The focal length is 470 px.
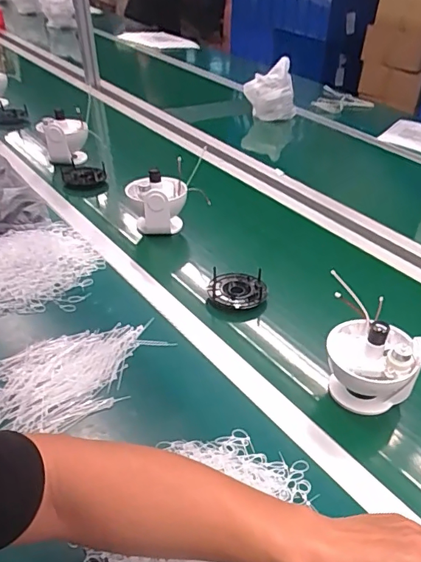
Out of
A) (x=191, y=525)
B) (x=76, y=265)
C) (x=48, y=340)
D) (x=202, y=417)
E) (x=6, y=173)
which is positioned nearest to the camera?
(x=191, y=525)

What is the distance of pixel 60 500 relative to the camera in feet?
1.114

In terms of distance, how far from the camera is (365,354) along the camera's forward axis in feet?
1.915

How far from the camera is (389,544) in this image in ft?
0.998

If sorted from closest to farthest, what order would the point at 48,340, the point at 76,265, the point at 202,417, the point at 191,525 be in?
1. the point at 191,525
2. the point at 202,417
3. the point at 48,340
4. the point at 76,265

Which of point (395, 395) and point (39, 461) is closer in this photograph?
point (39, 461)

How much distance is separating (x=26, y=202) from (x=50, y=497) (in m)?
0.750

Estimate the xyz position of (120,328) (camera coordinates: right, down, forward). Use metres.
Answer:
(-0.134, 0.076, 0.726)

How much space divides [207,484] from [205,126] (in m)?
1.516

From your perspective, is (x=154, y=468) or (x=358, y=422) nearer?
(x=154, y=468)

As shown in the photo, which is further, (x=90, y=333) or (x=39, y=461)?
(x=90, y=333)

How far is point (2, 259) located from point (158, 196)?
11.53 inches

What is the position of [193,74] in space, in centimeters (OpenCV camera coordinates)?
(-7.0, -98.3, 262.0)

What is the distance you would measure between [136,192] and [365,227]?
49.0cm

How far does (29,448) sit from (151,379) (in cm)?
30.6

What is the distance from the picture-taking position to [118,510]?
335mm

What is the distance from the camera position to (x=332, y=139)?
164.5 cm

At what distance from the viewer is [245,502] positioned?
33.7 centimetres

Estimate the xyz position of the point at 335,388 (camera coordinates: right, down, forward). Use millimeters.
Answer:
(172, 147, 619)

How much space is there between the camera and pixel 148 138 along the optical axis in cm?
147.6

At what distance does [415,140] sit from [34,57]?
163.0cm

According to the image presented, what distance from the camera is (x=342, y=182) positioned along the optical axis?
5.705 ft

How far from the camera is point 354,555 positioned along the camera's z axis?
301 mm
